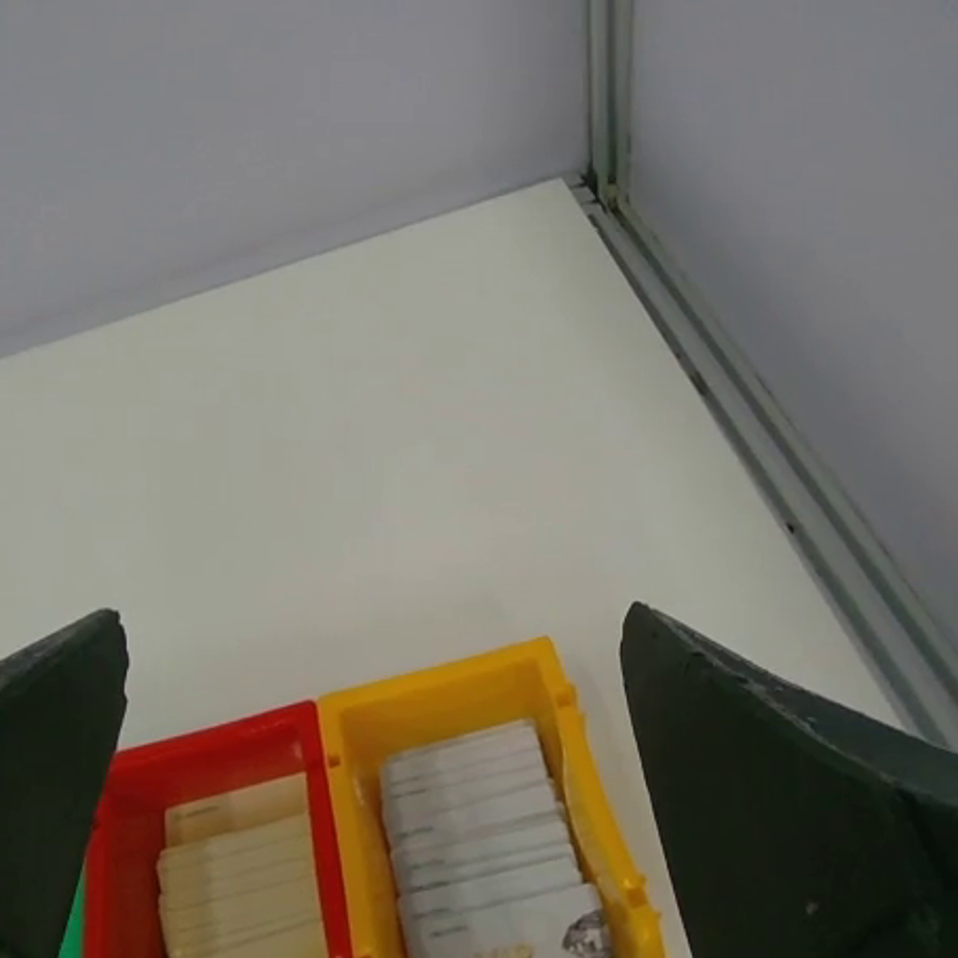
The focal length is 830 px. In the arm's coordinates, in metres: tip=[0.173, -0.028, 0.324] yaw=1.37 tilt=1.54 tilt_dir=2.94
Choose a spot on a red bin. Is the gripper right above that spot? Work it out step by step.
Red bin: at (207, 743)
Where the gripper would land: (524, 944)
Gap right in the image ≈ -0.145 m
Gap up in the image ≈ 0.090 m
Image right, in the arm's axes = (cos(yaw), sin(yaw)) = (cos(1.37), sin(1.37)) = (0.199, 0.980)
Image up, in the arm's axes = (-sin(yaw), cos(yaw)) = (-0.980, 0.199)
Move = gap right × image right + gap up × image up = -0.145 × (0.199, 0.980) + 0.090 × (-0.980, 0.199) = (-0.117, -0.124) m
Goal = tip + move = (0.173, -0.028) + (-0.117, -0.124) = (0.056, -0.152) m
Distance to move = √((-0.117)² + (-0.124)²) = 0.170 m
Lined up (within 0.02 m)? 0.170 ≥ 0.02, so no
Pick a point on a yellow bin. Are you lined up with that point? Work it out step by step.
Yellow bin: at (439, 680)
Where the gripper would land: (524, 944)
Gap right in the image ≈ -0.025 m
Gap up in the image ≈ 0.107 m
Image right, in the arm's axes = (cos(yaw), sin(yaw)) = (cos(1.37), sin(1.37)) = (0.199, 0.980)
Image up, in the arm's axes = (-sin(yaw), cos(yaw)) = (-0.980, 0.199)
Move = gap right × image right + gap up × image up = -0.025 × (0.199, 0.980) + 0.107 × (-0.980, 0.199) = (-0.110, -0.003) m
Goal = tip + move = (0.173, -0.028) + (-0.110, -0.003) = (0.063, -0.031) m
Distance to move = √((-0.110)² + (-0.003)²) = 0.110 m
Lined up (within 0.02 m)? 0.110 ≥ 0.02, so no
